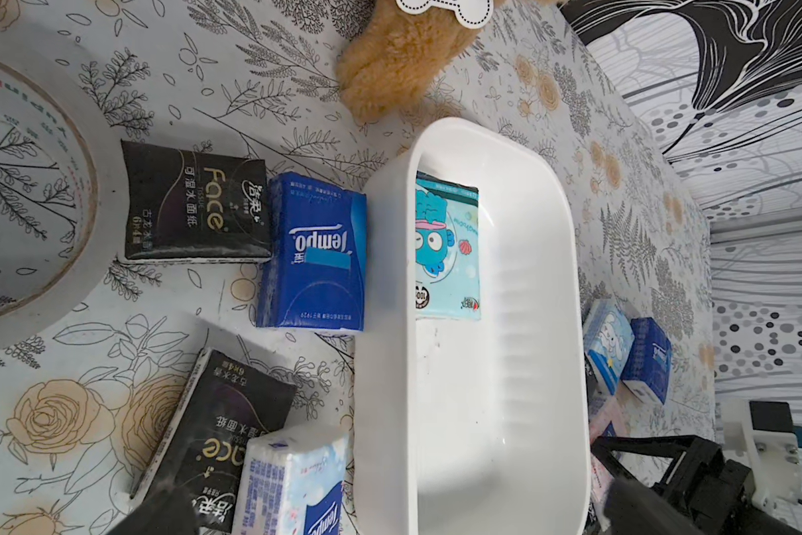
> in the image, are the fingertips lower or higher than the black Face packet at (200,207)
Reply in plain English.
In the image, the fingertips appear lower than the black Face packet at (200,207).
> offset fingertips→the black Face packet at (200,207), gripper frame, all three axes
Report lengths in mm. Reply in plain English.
Estimate: 84 mm to the left, 15 mm up and 122 mm forward.
